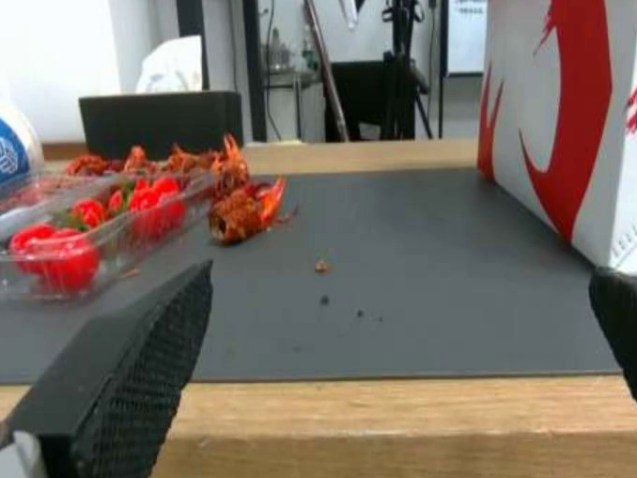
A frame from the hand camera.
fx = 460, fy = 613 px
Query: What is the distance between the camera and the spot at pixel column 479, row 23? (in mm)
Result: 2412 mm from the camera.
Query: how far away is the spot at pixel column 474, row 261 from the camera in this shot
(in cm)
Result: Close to 29.8 cm.
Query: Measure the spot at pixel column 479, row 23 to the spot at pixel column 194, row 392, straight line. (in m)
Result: Close to 2.568 m.
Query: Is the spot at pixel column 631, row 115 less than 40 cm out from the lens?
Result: yep
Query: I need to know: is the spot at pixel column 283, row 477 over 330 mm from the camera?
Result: nope
